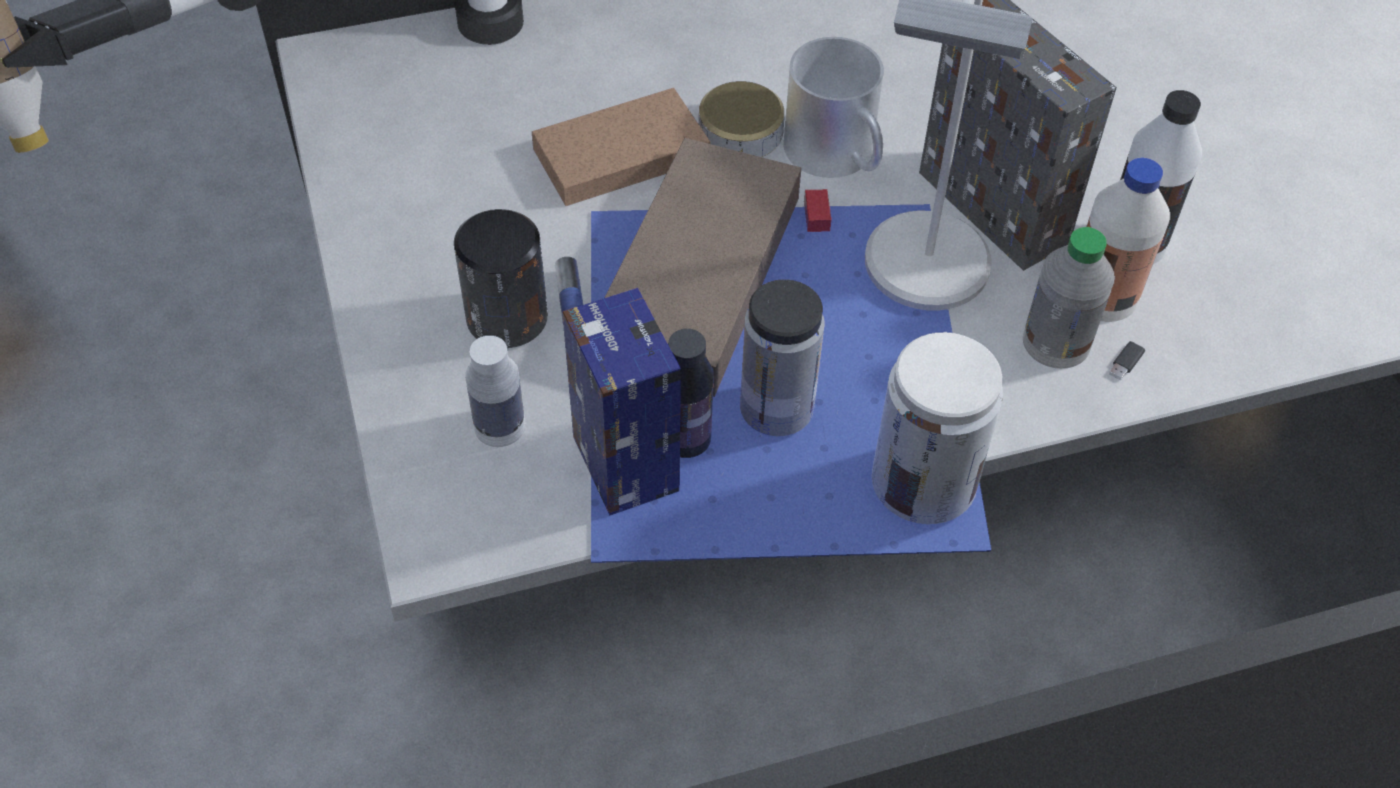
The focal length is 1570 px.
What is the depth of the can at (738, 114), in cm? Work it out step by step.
Real size: about 8.6 cm
Opposite edges: (699, 105), (783, 126)
Size in the image = sqrt((783 - 699)^2 + (126 - 105)^2) = 87 px
Depth = focal length * real size / size in the image = 1570 * 8.6 / 87 = 155.2 cm
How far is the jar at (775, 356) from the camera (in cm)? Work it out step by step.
Real size: about 6.2 cm
Opposite edges: (743, 353), (819, 362)
Size in the image = sqrt((819 - 743)^2 + (362 - 353)^2) = 77 px
Depth = focal length * real size / size in the image = 1570 * 6.2 / 77 = 126.4 cm
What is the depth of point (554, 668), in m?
2.071
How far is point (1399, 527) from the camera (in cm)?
222.2
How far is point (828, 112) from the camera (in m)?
1.471
